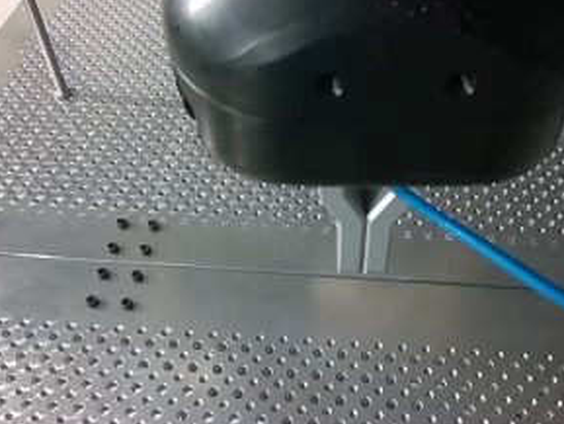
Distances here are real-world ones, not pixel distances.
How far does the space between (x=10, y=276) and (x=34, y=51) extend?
0.363 meters

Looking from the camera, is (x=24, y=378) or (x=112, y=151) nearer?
(x=24, y=378)

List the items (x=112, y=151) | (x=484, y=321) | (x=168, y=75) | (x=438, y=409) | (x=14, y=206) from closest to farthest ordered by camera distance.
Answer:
(x=438, y=409), (x=484, y=321), (x=14, y=206), (x=112, y=151), (x=168, y=75)

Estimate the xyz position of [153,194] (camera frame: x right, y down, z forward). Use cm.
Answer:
(-13.1, -1.8, 61.4)

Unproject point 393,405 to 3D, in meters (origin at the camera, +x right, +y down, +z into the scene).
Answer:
(0.087, 0.152, 0.458)

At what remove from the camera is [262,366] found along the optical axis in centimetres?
48.0

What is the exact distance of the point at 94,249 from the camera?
567mm

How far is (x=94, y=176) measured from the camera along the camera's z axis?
2.077ft

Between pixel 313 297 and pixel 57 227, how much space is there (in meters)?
0.258

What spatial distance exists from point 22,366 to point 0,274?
4.03 inches

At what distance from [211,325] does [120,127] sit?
286 mm

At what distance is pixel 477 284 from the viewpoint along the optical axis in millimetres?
528

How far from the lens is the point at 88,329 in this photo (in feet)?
1.670

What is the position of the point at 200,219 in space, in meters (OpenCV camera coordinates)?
(-0.080, 0.008, 0.589)

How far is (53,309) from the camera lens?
52.3 centimetres

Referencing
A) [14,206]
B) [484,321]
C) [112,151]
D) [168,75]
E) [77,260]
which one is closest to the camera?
[484,321]

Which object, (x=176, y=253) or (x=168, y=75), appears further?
(x=168, y=75)

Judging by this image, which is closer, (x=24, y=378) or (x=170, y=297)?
(x=24, y=378)

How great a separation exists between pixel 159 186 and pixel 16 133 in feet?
0.612

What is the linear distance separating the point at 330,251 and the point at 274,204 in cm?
8.2

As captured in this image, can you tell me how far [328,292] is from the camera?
0.527 m

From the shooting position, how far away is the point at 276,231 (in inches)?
22.67

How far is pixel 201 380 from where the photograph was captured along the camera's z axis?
477 mm
